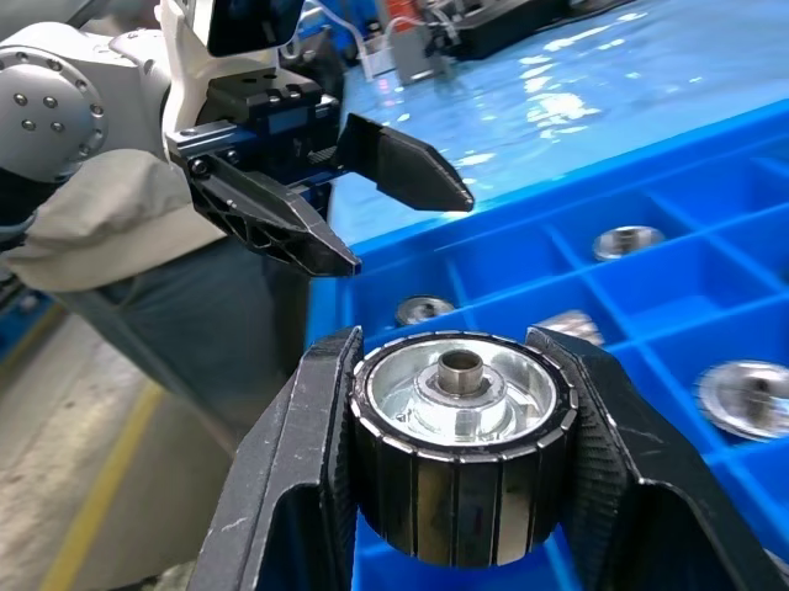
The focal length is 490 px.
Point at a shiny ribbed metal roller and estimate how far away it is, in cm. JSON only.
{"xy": [464, 415], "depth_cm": 7.0}
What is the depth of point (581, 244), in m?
0.26
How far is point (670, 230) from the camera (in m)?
0.24
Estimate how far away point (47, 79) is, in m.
0.21
